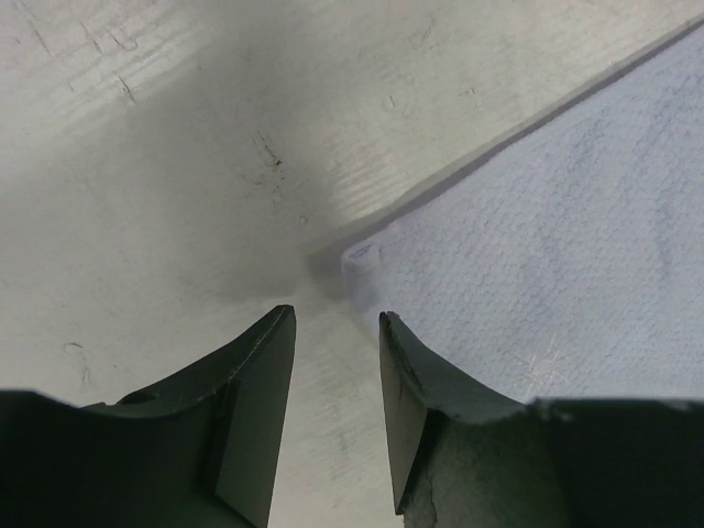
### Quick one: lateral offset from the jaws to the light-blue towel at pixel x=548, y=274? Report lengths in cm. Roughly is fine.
right 9 centimeters

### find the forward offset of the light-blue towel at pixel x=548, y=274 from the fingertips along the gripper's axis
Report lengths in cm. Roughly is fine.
3 centimeters

